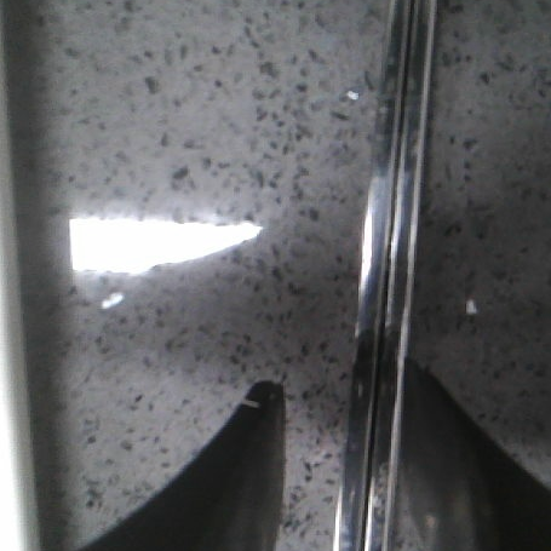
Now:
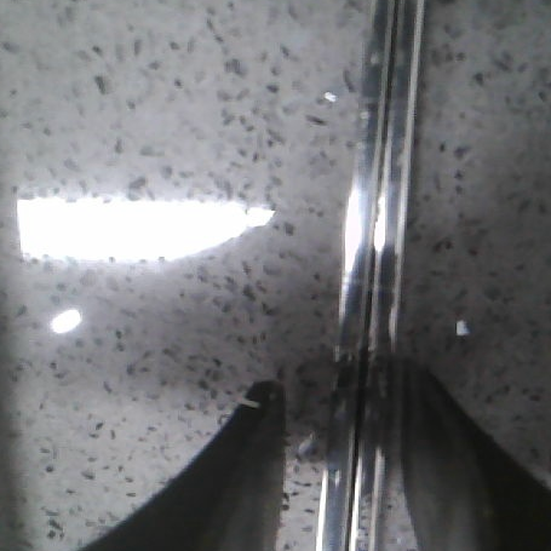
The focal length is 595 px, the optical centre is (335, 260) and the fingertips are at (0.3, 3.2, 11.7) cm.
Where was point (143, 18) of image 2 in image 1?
[189, 27]
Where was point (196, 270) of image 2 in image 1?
[230, 253]
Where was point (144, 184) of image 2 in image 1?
[186, 174]
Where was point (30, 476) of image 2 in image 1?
[74, 446]
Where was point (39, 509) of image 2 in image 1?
[80, 478]
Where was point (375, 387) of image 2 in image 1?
[391, 361]
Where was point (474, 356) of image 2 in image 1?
[482, 334]
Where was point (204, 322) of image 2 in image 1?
[236, 301]
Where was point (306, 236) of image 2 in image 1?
[330, 221]
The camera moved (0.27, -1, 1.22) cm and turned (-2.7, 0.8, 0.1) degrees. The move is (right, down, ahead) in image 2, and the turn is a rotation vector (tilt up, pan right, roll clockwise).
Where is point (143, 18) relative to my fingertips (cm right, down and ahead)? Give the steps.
Same point in image 1: (189, 27)
Lens distortion: small
Corrected for the turn = (189, 27) rotated by (2.7, -0.8, -0.1) degrees = (177, -7)
Shift in x = 177 - 143 = 34 px
Pixels from centre = 177 - 335 = -158 px
Depth = (focal length · move right - pixels from centre · move ahead) / shift = (595 · 0.27 - (-158) · 1.22) / 34 = (160.65 - (-192.76)) / 34 = 353.41 / 34 = 10.4 cm
Right of the camera = (x - centre x) · depth / focal length = (143 - 335) · 10.4 / 595 = -3.4 cm
Down from the camera = (y - centre y) · depth / focal length = (18 - 260) · 10.4 / 595 = -4.2 cm
Offset = (right, down, depth) - fingertips = (-3.4, -4.2, 10.4) - (0.3, 3.2, 11.7) = (-3.7, -7.4, -1.3) cm
Is that point where the fingertips would close? no
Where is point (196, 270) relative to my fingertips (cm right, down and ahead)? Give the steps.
Same point in image 1: (230, 253)
Lens distortion: small
Corrected for the turn = (230, 253) rotated by (2.7, -0.8, -0.1) degrees = (221, 225)
Shift in y = 225 - 270 = -45 px
Pixels from centre = 225 - 260 = -35 px
Depth = (focal length · move down - pixels from centre · move ahead) / shift = (595 · (-1) - (-35) · 1.22) / (-45) = (-595 - (-42.7)) / (-45) = -552.3 / (-45) = 12.3 cm
Right of the camera = (x - centre x) · depth / focal length = (196 - 335) · 12.3 / 595 = -2.9 cm
Down from the camera = (y - centre y) · depth / focal length = (270 - 260) · 12.3 / 595 = 0.2 cm
Offset = (right, down, depth) - fingertips = (-2.9, 0.2, 12.3) - (0.3, 3.2, 11.7) = (-3.2, -3.0, 0.6) cm
Is that point where the fingertips would close? no
